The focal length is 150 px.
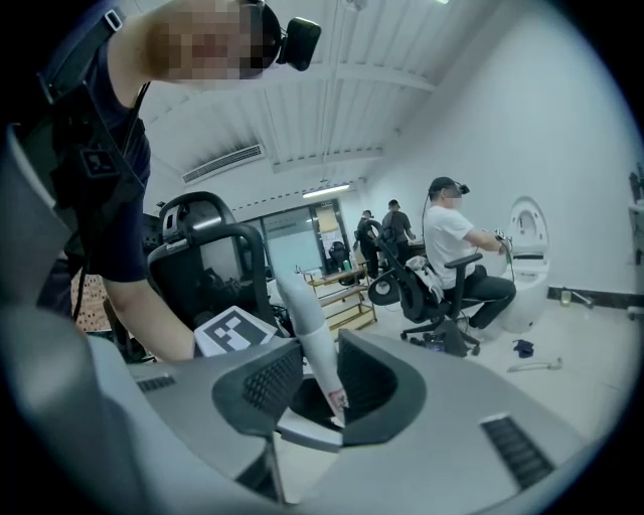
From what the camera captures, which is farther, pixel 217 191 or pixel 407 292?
pixel 217 191

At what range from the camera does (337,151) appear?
2717 mm

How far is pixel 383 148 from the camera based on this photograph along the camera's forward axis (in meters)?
2.728

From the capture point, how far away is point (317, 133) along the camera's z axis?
2117 millimetres

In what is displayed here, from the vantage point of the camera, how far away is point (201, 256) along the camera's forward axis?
436mm

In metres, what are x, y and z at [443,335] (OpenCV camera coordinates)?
(0.678, 0.445, 0.639)

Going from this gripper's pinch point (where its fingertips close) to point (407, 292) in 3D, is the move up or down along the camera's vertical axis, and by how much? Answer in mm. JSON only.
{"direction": "down", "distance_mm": 218}

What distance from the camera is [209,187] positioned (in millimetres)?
2250

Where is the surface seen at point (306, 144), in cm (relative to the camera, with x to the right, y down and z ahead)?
(-24.1, -195.6, 233.1)

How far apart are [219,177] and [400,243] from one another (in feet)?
10.298

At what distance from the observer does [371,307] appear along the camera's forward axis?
1724 millimetres

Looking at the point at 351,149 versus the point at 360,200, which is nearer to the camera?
the point at 351,149

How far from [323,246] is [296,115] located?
10.701 ft

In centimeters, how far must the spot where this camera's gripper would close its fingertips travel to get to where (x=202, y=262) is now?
51.8

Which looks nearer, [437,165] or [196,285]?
[196,285]

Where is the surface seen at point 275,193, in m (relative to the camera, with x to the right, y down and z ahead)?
(-1.205, -1.644, 3.824)

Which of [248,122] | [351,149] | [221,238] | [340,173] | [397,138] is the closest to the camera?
[221,238]

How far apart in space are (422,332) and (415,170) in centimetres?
247.3

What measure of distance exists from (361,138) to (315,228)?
259.5 cm

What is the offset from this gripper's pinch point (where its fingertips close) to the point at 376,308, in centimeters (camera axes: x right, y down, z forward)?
(81.8, 71.4, 191.8)

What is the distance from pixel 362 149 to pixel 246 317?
3.619 m

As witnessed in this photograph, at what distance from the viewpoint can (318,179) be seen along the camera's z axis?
12.075 feet

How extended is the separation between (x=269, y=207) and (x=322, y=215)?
62.07 inches

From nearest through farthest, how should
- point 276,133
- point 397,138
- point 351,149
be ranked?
1. point 276,133
2. point 397,138
3. point 351,149

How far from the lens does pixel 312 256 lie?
14.644ft

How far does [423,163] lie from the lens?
6.302ft

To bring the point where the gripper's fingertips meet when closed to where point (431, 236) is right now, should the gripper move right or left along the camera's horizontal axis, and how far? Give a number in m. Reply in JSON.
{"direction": "right", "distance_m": 0.751}
